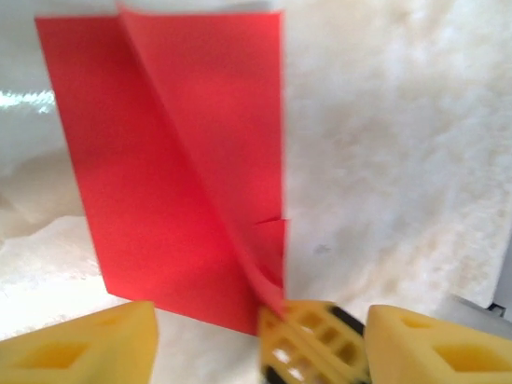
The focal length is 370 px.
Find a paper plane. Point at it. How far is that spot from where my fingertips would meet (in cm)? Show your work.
Where the fingertips would meet: at (262, 320), depth ~ 9.4 cm
Paper plane: at (182, 166), depth ~ 15.1 cm
Ahead = object depth - fingertip depth = 15.1 - 9.4 = 5.7 cm
Right of the fingertips ~ -3.2 cm
Down from the fingertips ~ -4.3 cm
Total distance = sqrt(ahead**2 + right**2 + down**2) = sqrt(5.7**2 + (-3.2)**2 + (-4.3)**2) = 7.8 cm
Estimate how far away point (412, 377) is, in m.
0.07
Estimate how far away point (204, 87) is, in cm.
14.7
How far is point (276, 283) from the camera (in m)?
0.21
